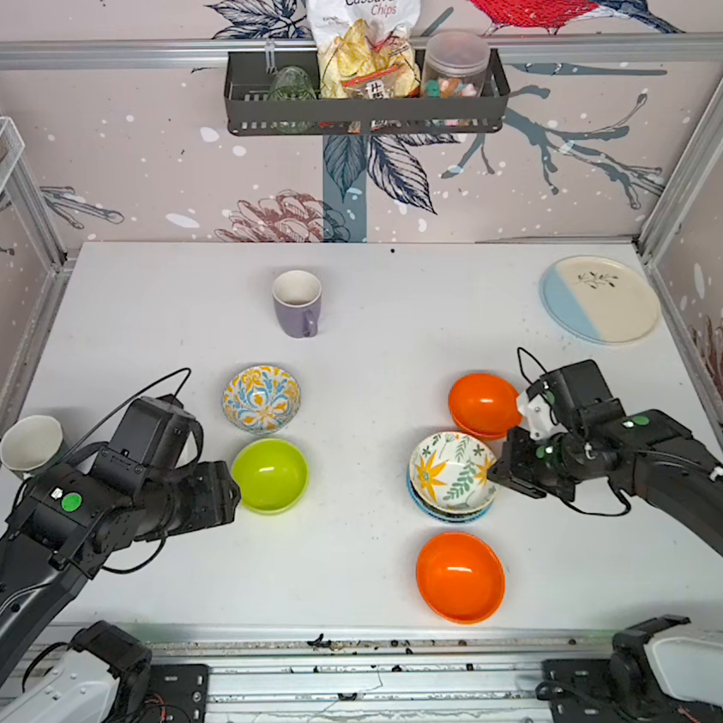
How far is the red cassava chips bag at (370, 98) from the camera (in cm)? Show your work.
Opposite edges: (322, 99), (418, 98)
True size ≈ 14.2 cm
Apparent size = √((418 - 322)² + (99 - 98)²) = 96 px
Focal length ≈ 620 px
Distance = focal length × true size / apparent size = 620 × 14.2 / 96 = 91.7 cm
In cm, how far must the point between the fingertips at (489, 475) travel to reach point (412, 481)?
10.6
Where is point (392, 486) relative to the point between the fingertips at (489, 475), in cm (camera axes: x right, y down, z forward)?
-12.3, 3.8, 7.5
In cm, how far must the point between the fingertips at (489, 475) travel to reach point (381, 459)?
17.1
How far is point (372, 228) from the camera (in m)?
1.260
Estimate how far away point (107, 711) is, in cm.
63.5
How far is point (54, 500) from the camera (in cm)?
49.6
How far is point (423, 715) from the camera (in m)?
0.736
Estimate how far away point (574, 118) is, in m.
1.097
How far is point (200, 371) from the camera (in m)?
1.072
